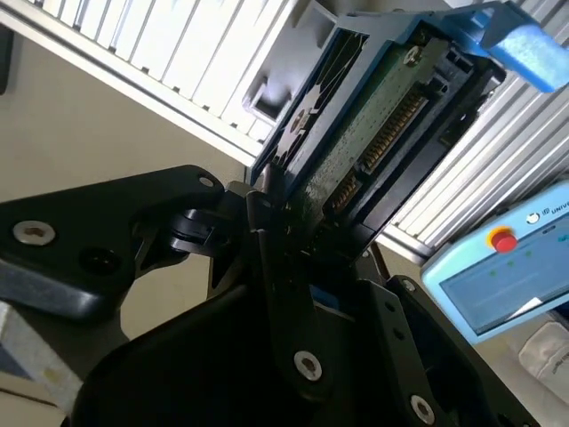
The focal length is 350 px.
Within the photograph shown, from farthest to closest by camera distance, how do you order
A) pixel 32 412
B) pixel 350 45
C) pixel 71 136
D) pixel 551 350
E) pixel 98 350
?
pixel 32 412 → pixel 71 136 → pixel 551 350 → pixel 350 45 → pixel 98 350

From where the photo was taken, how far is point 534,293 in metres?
0.558

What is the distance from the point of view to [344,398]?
7.3cm

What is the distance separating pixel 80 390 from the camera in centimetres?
5.5

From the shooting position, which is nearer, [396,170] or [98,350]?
[98,350]

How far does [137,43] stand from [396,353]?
0.437 meters

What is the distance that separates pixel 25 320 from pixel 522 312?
0.696 meters

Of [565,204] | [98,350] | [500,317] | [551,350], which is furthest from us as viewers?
[551,350]

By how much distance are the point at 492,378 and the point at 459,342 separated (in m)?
0.012

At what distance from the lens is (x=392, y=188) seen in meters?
0.104

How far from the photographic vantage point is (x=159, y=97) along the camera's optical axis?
17.09 inches

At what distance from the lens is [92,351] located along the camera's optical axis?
0.063 metres

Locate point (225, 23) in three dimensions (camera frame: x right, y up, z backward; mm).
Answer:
(-64, 209, -390)

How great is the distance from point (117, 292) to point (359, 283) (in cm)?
6.9

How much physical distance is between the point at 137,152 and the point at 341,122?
4.481 ft

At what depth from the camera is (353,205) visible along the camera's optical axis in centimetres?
10.9

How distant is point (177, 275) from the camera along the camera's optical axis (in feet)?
5.155

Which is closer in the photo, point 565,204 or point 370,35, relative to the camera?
point 370,35

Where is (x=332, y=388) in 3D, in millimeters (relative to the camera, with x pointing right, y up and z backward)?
(9, -33, -66)

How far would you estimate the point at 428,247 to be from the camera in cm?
54.9

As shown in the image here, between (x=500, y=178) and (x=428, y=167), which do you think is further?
(x=500, y=178)

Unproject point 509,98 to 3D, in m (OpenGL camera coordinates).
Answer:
(0.281, 0.140, -0.432)

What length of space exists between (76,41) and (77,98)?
0.995 metres
